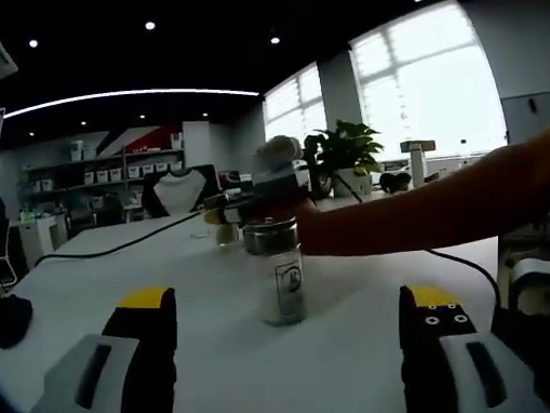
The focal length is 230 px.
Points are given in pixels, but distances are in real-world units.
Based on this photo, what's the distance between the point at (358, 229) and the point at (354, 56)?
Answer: 3.12 m
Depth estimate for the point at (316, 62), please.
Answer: 2.93 m
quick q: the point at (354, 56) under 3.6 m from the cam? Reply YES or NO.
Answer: YES
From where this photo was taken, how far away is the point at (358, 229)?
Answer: 0.23 m
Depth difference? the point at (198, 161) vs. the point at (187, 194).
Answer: 3.83 m
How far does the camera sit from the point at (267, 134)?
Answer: 4.43 m
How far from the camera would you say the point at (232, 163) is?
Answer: 5.50 m
